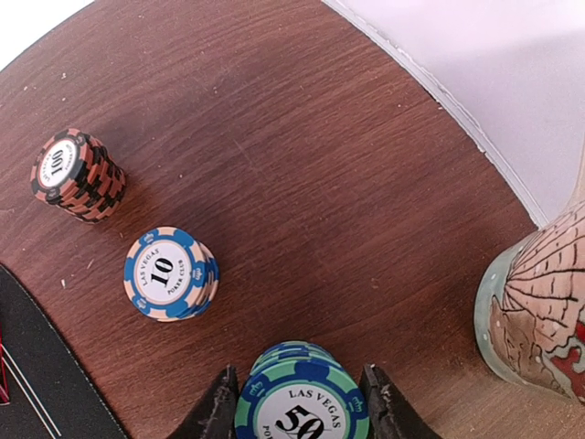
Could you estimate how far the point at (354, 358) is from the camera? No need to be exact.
Around 0.13 metres.
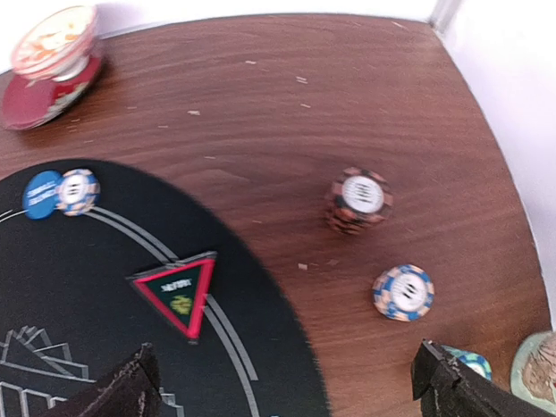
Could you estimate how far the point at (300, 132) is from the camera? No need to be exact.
Around 0.27 metres.
